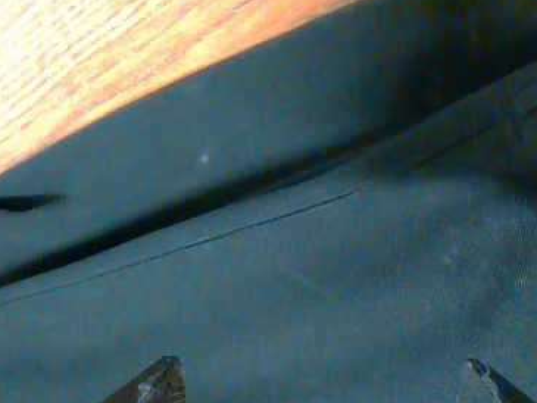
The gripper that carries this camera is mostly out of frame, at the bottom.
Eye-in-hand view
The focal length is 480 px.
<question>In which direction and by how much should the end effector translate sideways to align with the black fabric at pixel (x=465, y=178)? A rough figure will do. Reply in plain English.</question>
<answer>About 56 mm right.</answer>
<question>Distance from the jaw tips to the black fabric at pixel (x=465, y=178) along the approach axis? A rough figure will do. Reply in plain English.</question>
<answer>108 mm along the approach axis.</answer>
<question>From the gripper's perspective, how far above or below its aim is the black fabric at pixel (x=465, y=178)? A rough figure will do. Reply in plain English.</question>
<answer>8 mm up relative to the gripper axis.</answer>
